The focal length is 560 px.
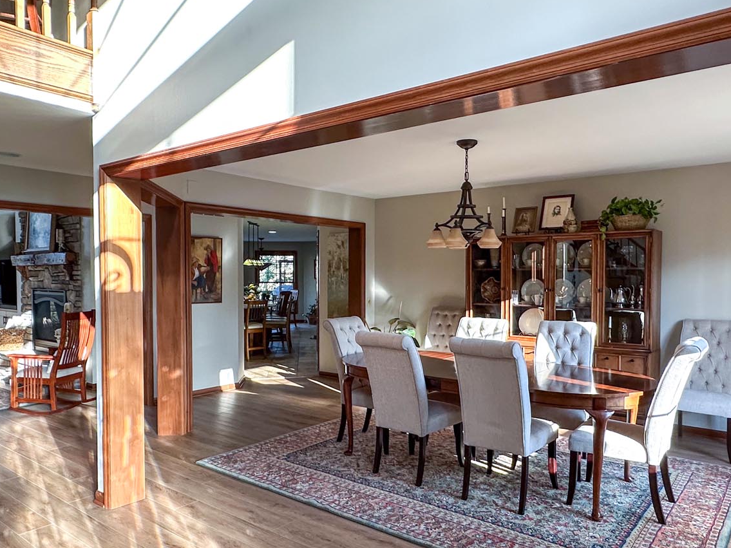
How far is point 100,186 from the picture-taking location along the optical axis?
336 cm

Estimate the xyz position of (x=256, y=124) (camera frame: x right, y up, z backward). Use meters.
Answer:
(-0.48, 0.66, -2.49)

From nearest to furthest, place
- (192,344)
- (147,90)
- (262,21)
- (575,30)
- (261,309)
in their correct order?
(575,30), (262,21), (147,90), (192,344), (261,309)

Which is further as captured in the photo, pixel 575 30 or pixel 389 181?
pixel 389 181

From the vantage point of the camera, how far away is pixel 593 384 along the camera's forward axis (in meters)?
3.40

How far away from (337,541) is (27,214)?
7346 millimetres

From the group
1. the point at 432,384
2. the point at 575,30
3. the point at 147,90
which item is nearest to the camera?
the point at 575,30

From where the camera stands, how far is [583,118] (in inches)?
142

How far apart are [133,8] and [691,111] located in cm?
336

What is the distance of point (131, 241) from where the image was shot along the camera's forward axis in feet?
11.3

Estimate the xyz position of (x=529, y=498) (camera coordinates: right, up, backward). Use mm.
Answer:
(1023, -1401, -3448)

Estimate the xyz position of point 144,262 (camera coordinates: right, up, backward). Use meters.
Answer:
(-2.22, 0.11, -5.67)

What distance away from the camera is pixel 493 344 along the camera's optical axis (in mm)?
3097

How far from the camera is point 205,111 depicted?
2.77 metres

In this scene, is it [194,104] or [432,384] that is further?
[432,384]

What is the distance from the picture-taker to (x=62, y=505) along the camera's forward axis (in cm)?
338

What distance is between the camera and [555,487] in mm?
3594

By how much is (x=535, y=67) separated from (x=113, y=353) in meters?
2.83

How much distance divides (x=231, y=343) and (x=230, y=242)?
4.03ft

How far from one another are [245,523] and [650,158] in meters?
4.26

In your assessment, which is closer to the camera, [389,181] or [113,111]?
[113,111]

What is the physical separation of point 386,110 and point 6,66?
2.24 metres

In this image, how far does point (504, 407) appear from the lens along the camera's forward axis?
3.20 metres
